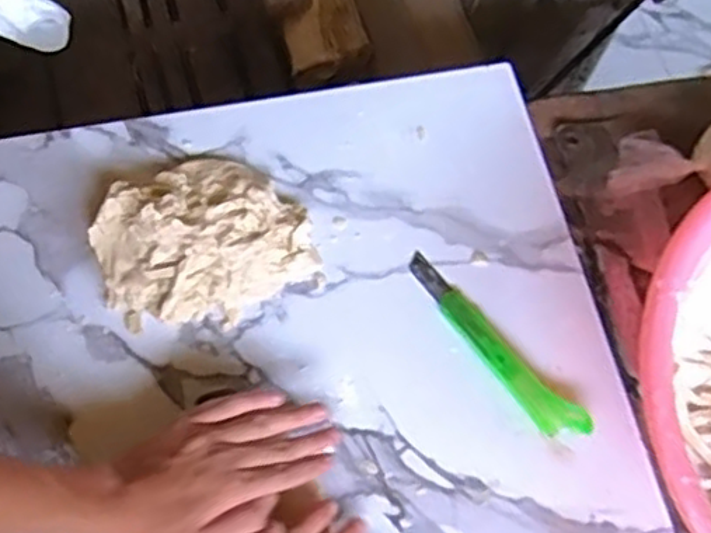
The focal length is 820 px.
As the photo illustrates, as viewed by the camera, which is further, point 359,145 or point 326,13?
point 326,13

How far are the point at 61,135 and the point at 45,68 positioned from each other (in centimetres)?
45.6

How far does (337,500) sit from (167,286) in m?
0.206

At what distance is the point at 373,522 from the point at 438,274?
206mm

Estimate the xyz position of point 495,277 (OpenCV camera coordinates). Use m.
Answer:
(0.111, 0.008, 0.711)

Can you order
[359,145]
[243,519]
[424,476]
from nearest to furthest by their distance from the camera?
[243,519]
[424,476]
[359,145]

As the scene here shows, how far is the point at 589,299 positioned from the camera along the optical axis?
2.364 ft

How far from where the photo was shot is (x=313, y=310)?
0.674 meters

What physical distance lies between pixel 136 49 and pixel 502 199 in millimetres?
656

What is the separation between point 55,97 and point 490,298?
26.75 inches

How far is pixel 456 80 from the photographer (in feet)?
2.534

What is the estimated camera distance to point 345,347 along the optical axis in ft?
2.191

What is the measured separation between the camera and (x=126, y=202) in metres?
0.637

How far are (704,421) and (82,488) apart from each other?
18.99 inches

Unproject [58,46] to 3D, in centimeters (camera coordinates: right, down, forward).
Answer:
(-34.9, -26.0, 92.4)

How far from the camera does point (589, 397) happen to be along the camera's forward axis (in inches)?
27.10

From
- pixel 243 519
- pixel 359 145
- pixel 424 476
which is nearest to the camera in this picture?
pixel 243 519

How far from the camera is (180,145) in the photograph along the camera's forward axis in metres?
0.704

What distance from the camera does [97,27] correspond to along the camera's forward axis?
1138mm

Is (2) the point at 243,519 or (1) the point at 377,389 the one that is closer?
(2) the point at 243,519

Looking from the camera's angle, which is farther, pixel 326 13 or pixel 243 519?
pixel 326 13

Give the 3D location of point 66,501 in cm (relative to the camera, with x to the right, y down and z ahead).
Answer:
(-18.0, 14.7, 49.4)

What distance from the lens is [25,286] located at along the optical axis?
24.97 inches
